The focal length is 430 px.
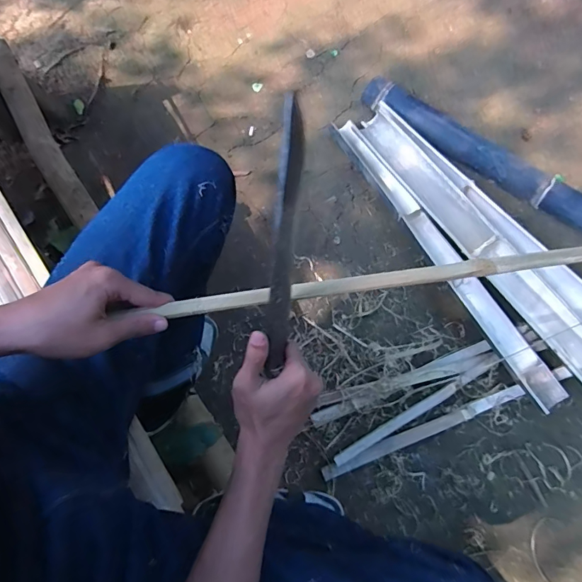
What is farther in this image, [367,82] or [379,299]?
[367,82]

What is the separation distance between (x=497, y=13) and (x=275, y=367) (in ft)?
5.190

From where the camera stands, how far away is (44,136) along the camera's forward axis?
3.377 ft

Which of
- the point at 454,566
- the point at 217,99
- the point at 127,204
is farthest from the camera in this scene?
the point at 217,99

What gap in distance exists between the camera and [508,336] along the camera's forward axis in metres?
1.001

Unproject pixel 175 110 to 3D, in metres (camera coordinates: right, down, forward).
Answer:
(-0.346, -0.542, 1.307)

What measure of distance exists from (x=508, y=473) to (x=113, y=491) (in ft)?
2.863

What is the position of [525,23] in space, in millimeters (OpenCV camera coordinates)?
(773, -879, 1425)

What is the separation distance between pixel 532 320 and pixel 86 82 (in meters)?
1.423

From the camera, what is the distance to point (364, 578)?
1.242 feet

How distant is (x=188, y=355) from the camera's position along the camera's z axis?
70.7cm

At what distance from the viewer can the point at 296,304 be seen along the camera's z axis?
1.085m

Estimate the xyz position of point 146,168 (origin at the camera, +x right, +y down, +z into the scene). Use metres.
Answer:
(-0.170, -0.144, 0.509)

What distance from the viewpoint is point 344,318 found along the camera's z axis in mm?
1071

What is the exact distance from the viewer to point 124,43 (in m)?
1.372

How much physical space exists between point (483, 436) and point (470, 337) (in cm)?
23.5

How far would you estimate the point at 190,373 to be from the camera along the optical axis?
709 mm

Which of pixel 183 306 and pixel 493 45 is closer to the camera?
pixel 183 306

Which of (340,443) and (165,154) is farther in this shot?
(340,443)

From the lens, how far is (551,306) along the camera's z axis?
1027 millimetres

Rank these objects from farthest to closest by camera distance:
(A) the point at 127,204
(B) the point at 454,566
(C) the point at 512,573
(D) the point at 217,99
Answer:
(D) the point at 217,99, (C) the point at 512,573, (A) the point at 127,204, (B) the point at 454,566

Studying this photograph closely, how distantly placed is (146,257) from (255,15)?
1263 millimetres

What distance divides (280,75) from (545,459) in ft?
4.202
